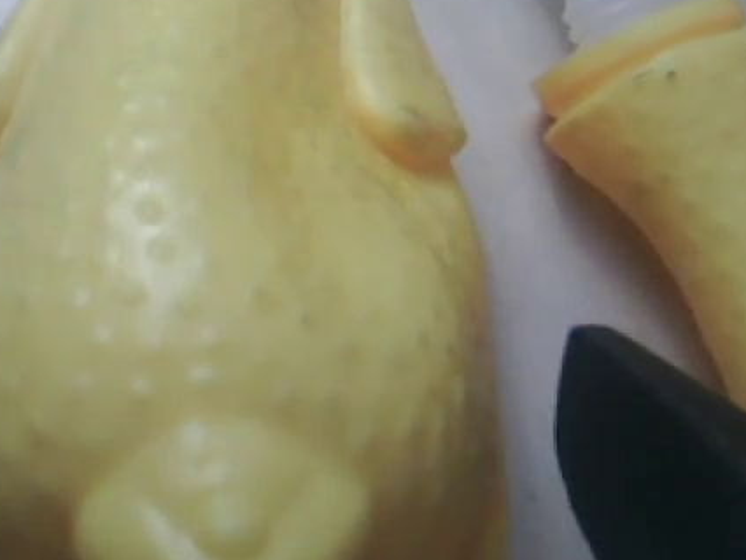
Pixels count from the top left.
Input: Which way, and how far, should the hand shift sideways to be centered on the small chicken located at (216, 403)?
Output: left: 0.5 cm
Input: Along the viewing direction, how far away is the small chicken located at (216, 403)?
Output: ~7.9 cm
